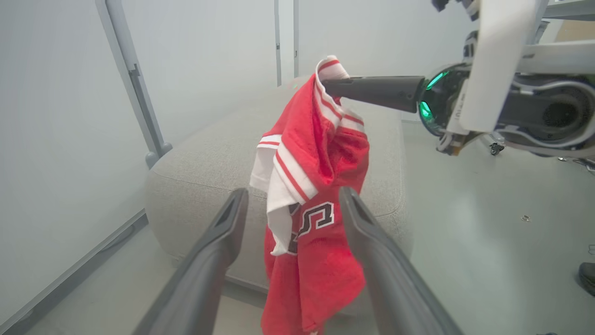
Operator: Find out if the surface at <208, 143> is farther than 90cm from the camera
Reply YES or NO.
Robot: NO
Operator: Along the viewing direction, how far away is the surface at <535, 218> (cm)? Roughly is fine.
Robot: 81cm
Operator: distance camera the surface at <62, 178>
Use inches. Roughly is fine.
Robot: 21in
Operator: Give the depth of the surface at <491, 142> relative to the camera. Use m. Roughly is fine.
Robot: 1.23m
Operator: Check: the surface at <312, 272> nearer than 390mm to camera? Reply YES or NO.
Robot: YES
